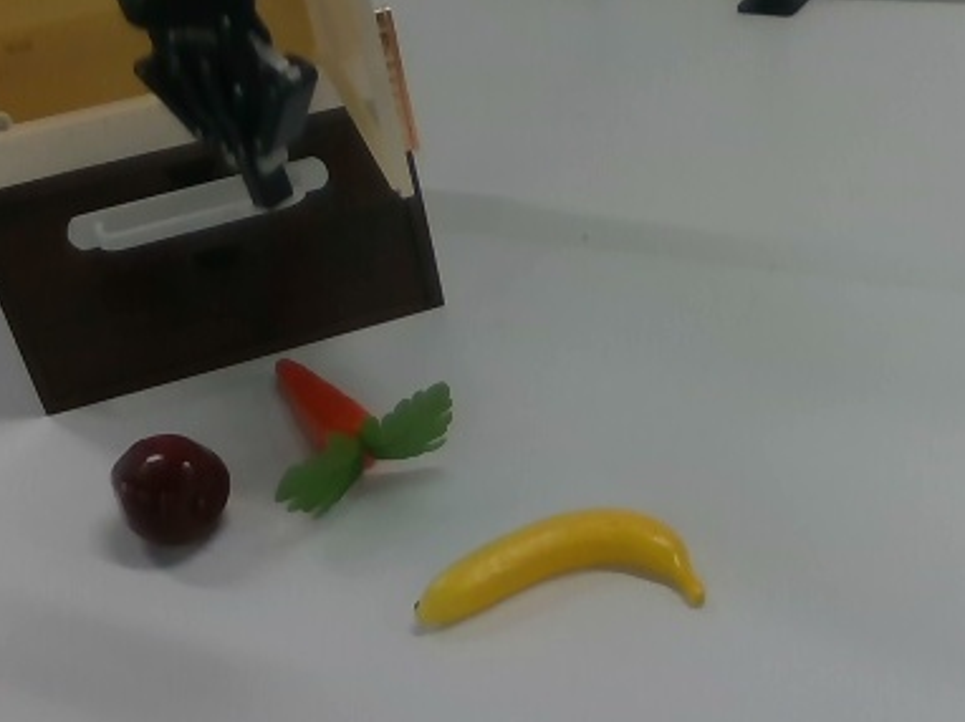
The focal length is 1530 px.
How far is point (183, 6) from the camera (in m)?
0.79
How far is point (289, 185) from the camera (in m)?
0.88
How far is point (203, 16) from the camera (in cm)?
79.2
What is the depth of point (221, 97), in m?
0.83
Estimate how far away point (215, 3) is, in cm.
79.2
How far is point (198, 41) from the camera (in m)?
0.83
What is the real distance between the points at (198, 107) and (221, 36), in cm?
5.7
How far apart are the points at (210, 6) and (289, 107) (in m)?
0.07
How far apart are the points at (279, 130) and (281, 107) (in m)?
0.02
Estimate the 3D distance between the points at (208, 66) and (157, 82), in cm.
6.7
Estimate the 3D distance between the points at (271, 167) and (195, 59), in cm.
7.4
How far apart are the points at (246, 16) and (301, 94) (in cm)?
5.0
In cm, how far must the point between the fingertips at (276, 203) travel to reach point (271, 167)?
3.2
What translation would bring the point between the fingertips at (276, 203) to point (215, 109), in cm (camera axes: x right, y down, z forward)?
-2.5, -4.9, -4.2
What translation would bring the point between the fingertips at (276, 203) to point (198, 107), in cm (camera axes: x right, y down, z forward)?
-3.5, -5.0, -4.4
